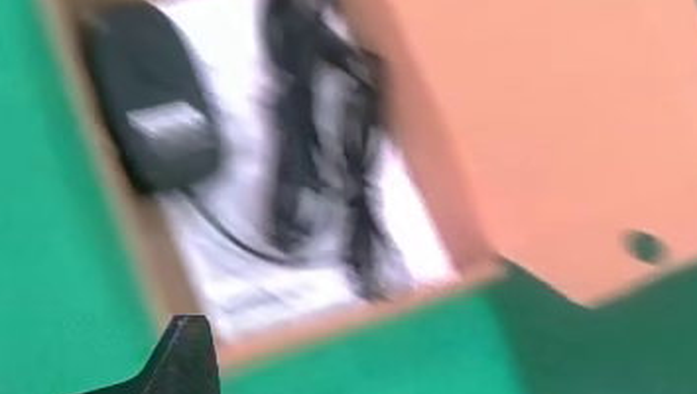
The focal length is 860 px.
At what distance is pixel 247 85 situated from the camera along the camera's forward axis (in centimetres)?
51.7

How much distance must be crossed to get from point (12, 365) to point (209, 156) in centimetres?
14.3

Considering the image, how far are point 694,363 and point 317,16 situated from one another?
13.15 inches

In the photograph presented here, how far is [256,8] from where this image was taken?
54.2cm

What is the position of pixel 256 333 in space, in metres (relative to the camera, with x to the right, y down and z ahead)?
(-0.047, 0.072, 0.454)

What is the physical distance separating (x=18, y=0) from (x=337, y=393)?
275 mm

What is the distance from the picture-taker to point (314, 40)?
0.537m

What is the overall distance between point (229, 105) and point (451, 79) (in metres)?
0.130

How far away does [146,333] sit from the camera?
44.1cm

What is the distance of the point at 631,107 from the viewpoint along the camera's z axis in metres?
0.558

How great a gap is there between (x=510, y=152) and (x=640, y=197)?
0.097 m

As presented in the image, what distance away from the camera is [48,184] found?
1.507 feet

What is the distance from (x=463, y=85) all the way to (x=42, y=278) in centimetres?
25.6

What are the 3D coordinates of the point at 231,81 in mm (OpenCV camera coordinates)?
(-66, -65, 514)

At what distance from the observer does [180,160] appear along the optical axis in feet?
1.515

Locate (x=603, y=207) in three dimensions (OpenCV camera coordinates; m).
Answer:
(0.159, 0.007, 0.525)

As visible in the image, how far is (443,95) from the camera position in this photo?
510 millimetres

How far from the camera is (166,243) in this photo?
460 millimetres
